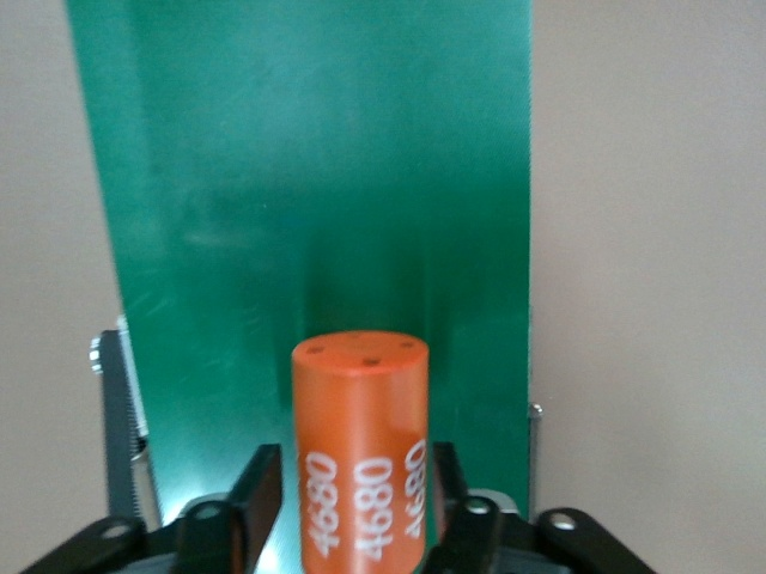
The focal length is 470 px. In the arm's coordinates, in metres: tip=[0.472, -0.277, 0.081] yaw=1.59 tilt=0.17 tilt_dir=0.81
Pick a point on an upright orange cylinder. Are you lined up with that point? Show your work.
Upright orange cylinder: at (360, 443)
Spot straight below the gripper: (357, 467)
Offset right in the image ~ 0.000 m
Offset up in the image ~ 0.025 m
Image right, in the arm's axes = (cos(yaw), sin(yaw)) = (cos(1.59), sin(1.59)) = (-0.019, 1.000)
Image up, in the arm's axes = (-sin(yaw), cos(yaw)) = (-1.000, -0.019)
Move = offset right * image right + offset up * image up = 0.000 * (-0.019, 1.000) + 0.025 * (-1.000, -0.019) = (-0.025, 0.000) m
Target = tip + move = (0.472, -0.277) + (-0.025, 0.000) = (0.447, -0.277) m
Distance to move = sqrt((-0.025)**2 + 0.000**2) = 0.025 m
Lined up (within 0.02 m)? 0.025 >= 0.02, so no
